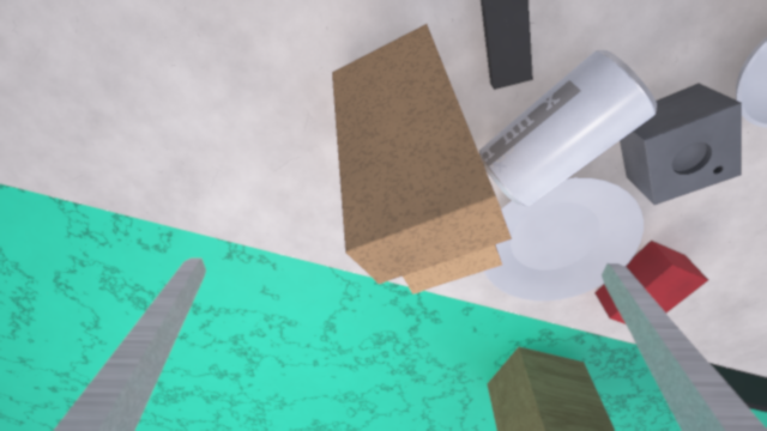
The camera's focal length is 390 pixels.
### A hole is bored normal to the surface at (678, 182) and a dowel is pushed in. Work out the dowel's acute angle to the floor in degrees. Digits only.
90

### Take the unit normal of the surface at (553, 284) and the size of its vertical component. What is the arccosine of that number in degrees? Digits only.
22

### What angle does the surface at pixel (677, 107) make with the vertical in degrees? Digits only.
0

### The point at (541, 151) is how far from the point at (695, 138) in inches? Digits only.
4.9

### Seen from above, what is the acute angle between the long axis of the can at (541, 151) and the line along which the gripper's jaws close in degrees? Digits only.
48

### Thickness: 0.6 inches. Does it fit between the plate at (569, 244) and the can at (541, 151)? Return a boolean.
false

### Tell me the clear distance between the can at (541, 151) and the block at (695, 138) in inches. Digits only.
0.4

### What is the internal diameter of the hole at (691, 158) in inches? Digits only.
1.2

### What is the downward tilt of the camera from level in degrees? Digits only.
55

